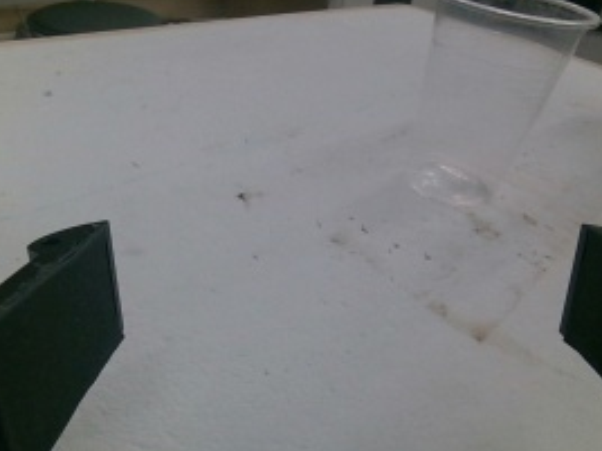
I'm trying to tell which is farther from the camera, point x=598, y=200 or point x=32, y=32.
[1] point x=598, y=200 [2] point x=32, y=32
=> 2
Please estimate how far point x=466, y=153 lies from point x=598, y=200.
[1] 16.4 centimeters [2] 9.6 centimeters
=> 2
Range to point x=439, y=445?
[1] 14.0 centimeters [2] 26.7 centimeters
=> 1
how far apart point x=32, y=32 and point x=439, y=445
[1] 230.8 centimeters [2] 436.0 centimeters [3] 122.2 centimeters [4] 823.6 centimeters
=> 3
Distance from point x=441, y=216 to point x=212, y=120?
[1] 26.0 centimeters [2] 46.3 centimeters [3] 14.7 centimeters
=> 3
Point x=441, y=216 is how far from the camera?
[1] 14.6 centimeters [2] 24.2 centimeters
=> 2
